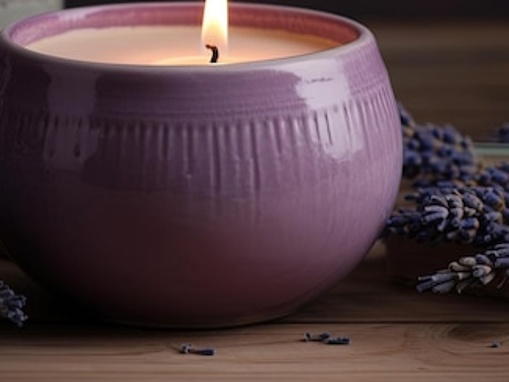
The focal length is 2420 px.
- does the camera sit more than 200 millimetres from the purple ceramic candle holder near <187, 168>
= yes
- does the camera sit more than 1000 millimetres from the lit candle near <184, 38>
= no
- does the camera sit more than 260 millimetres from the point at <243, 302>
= yes
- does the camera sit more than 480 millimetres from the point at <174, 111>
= yes
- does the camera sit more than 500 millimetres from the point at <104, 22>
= yes
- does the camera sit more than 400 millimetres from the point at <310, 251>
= yes
